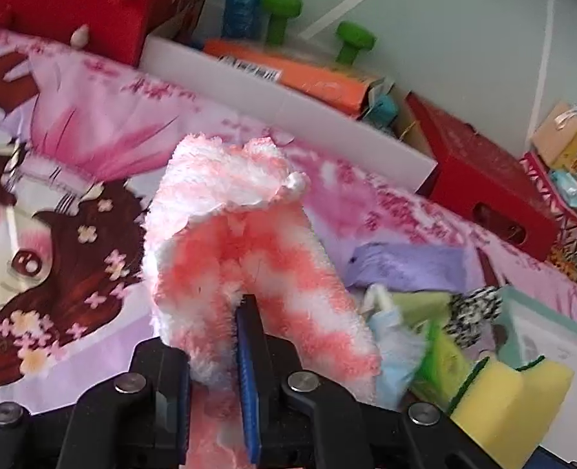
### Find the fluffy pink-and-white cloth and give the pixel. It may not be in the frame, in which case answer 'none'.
[242, 252]

